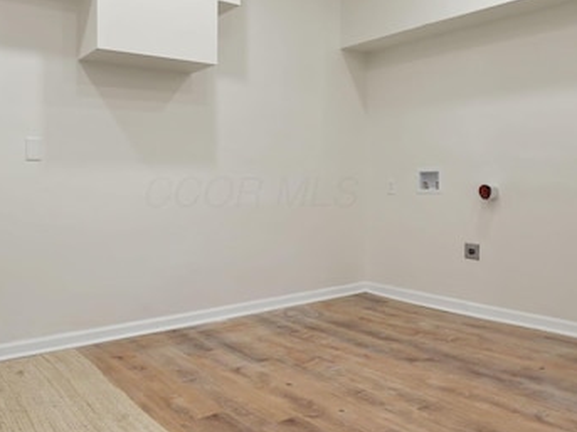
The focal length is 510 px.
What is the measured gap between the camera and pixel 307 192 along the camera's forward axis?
434cm

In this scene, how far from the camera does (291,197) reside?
4.24 metres

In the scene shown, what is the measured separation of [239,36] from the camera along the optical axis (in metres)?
3.83

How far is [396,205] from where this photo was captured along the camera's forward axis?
4.50 m

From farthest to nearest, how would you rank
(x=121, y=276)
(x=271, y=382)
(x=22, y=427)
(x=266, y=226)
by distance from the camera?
(x=266, y=226)
(x=121, y=276)
(x=271, y=382)
(x=22, y=427)

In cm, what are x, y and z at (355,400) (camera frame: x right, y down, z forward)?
(30, 84, 243)

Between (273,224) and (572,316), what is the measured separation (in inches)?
83.7

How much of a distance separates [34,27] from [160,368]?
2099 millimetres

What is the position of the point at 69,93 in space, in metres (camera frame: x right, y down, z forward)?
(-1.35, -0.76, 3.03)

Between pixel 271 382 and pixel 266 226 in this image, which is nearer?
pixel 271 382

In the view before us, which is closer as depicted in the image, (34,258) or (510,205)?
(34,258)

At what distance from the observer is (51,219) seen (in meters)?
3.00

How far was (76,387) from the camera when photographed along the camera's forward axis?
8.16 ft

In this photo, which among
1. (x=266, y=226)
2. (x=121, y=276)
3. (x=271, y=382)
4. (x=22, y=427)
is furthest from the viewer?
(x=266, y=226)

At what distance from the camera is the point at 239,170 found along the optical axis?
391cm

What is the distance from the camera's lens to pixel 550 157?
3573mm

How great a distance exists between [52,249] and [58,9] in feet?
4.77

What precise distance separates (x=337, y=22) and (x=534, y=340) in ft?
9.55

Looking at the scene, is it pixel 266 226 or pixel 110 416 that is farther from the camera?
pixel 266 226

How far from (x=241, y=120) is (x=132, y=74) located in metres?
0.92

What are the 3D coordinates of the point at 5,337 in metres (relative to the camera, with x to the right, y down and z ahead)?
(-1.63, 0.69, 2.87)

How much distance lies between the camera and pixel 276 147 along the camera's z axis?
13.5 ft

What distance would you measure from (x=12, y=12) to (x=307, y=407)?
8.73 ft
